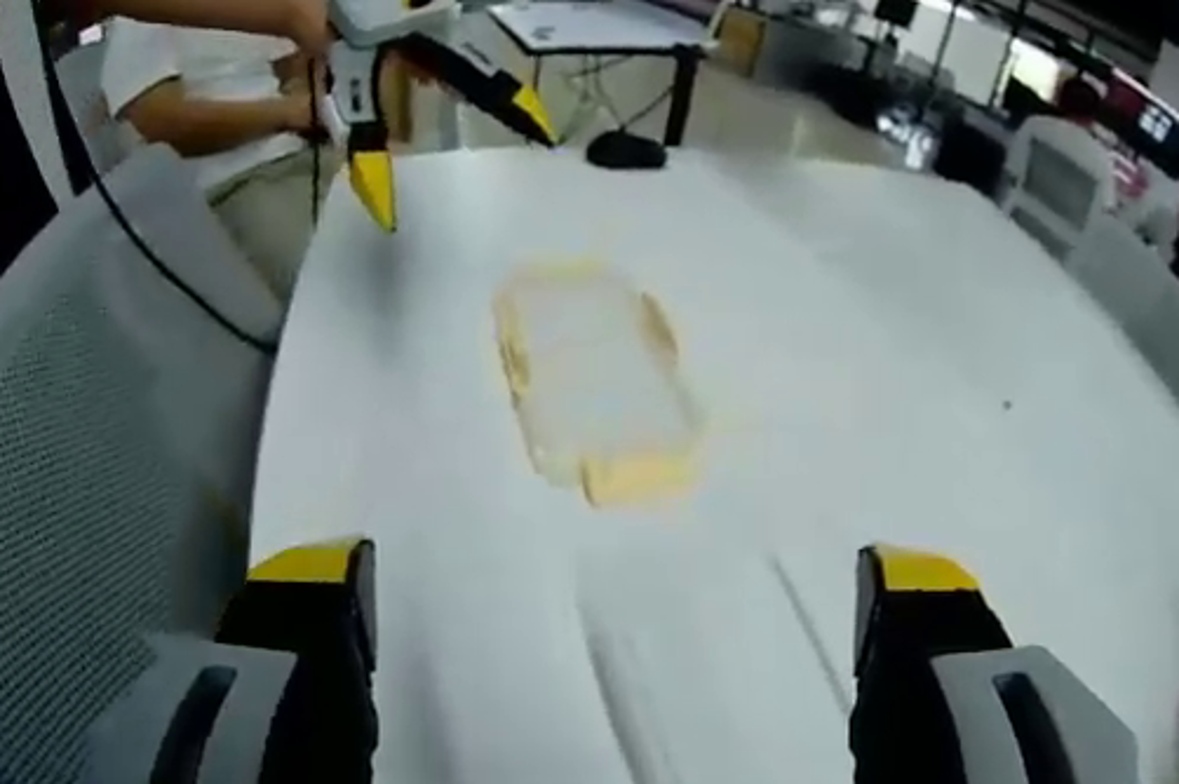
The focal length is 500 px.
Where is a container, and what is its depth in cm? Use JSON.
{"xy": [590, 376], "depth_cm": 32.0}
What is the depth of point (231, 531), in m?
0.223
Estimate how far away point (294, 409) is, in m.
0.269
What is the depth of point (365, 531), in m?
0.222
